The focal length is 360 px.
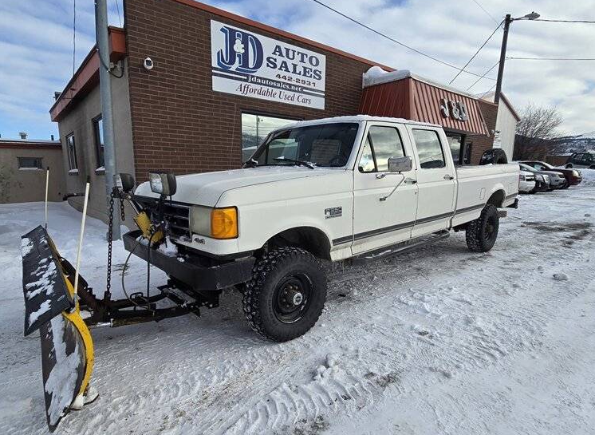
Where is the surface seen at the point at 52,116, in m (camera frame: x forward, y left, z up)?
(13.43, 9.23, 3.78)

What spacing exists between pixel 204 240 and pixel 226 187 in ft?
1.43

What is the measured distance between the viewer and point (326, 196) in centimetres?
325

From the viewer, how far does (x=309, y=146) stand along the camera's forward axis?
4.04 meters

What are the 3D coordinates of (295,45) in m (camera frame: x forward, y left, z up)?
(8.31, 0.05, 3.94)

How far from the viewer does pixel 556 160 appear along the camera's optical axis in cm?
4091

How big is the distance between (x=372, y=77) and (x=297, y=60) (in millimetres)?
2668

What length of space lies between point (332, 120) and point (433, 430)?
308 centimetres

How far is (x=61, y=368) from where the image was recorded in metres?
2.13

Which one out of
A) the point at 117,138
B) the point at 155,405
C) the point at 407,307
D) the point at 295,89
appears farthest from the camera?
the point at 295,89

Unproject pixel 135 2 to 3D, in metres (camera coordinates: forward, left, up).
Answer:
(6.11, 2.75, 3.63)

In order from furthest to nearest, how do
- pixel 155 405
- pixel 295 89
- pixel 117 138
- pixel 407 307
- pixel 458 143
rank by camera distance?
pixel 295 89 → pixel 117 138 → pixel 458 143 → pixel 407 307 → pixel 155 405

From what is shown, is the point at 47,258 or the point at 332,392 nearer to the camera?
the point at 332,392

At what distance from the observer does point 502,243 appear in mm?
6782

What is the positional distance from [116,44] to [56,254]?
4.59 metres

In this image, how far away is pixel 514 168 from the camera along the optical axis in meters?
6.59

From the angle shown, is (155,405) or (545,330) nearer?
(155,405)

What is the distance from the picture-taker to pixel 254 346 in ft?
9.99

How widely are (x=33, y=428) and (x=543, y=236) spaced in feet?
27.4

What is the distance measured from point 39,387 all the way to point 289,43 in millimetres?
7839

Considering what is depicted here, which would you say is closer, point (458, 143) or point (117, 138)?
point (458, 143)

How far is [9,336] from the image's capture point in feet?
10.5

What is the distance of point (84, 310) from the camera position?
2769 mm
